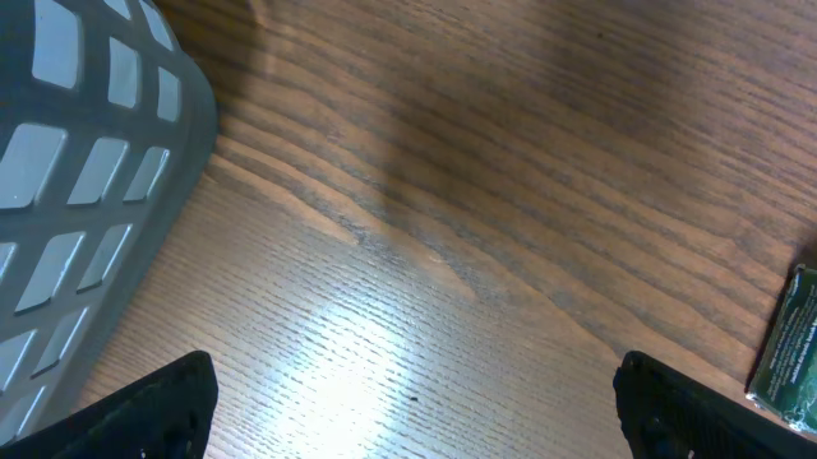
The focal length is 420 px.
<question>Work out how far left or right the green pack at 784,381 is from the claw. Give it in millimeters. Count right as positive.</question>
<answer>+156</answer>
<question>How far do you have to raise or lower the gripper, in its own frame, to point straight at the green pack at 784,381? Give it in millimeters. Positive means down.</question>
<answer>+60</answer>
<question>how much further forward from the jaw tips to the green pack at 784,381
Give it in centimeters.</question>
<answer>5.6</answer>
